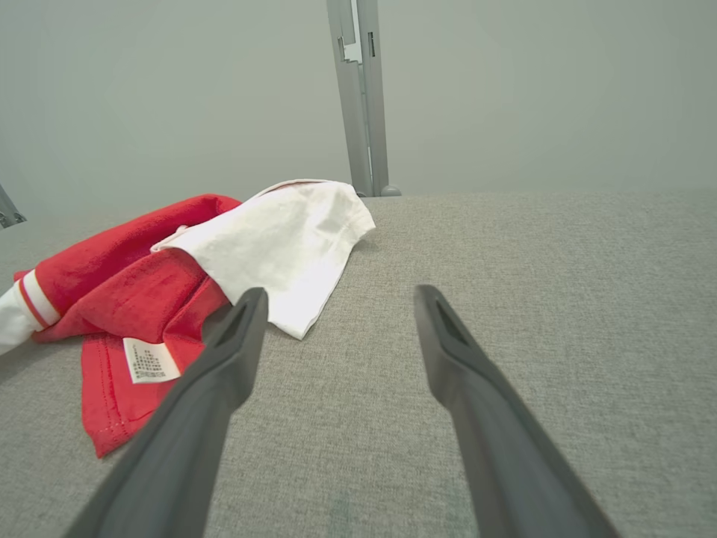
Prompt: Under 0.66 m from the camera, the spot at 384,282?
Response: Yes.

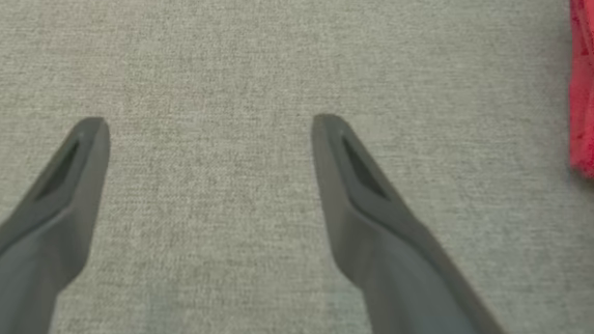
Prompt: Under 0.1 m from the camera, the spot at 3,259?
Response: Yes.

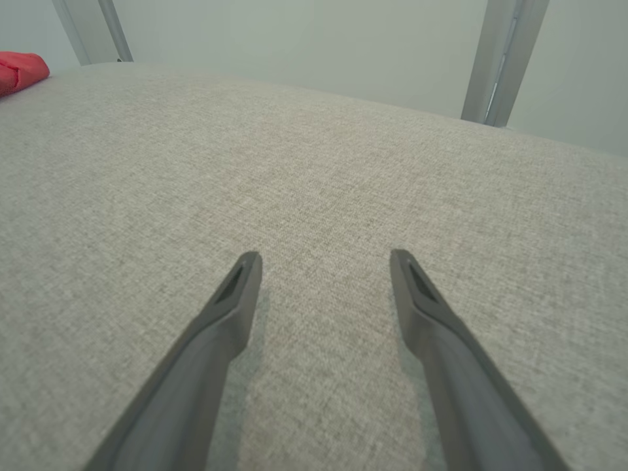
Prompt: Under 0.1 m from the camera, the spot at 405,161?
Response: No.

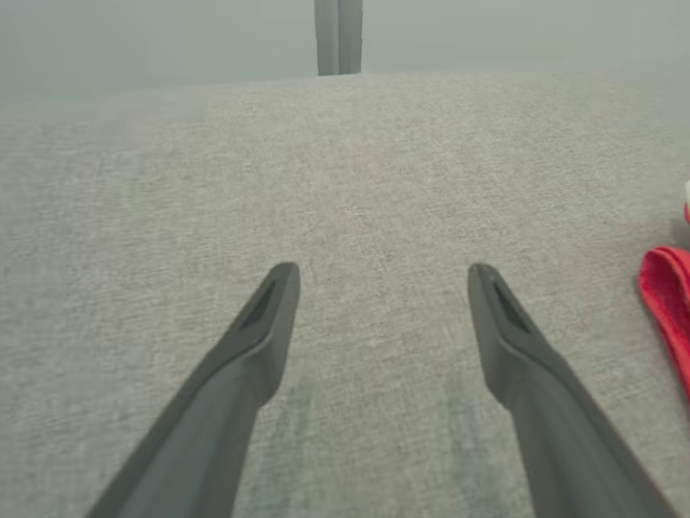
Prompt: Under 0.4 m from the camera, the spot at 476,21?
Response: No.

